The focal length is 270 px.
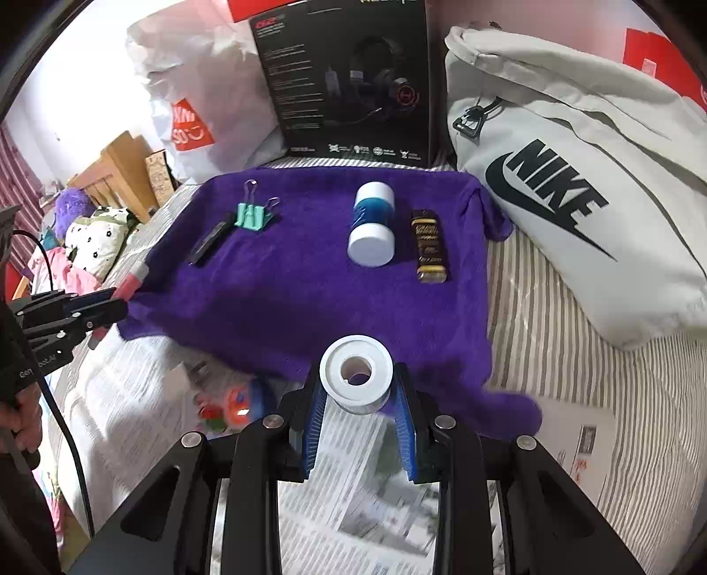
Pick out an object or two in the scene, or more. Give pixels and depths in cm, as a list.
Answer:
- pen [133, 281]: 16.1 cm
- white tape roll [356, 374]: 11.1 cm

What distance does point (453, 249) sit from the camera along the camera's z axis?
219mm

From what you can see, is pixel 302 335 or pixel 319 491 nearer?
pixel 319 491

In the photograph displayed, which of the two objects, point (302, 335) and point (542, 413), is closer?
point (542, 413)

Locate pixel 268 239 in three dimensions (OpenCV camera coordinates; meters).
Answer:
(-0.092, -0.062, 0.261)

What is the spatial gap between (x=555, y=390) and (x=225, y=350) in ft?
0.774

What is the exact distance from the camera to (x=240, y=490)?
4.8 cm

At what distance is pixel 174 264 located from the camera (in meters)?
0.261

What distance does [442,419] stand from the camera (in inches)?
3.10

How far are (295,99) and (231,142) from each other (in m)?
0.107

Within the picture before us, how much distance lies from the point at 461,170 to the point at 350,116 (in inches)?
5.82

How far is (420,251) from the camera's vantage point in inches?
8.53

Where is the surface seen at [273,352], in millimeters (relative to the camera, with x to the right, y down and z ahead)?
(-53, 31, 159)

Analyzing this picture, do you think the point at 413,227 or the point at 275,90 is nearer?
the point at 413,227

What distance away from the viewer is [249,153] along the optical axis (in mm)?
333

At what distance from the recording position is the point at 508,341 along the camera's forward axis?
0.591 ft

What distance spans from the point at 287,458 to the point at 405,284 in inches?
6.53

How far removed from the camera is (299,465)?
6.5 cm
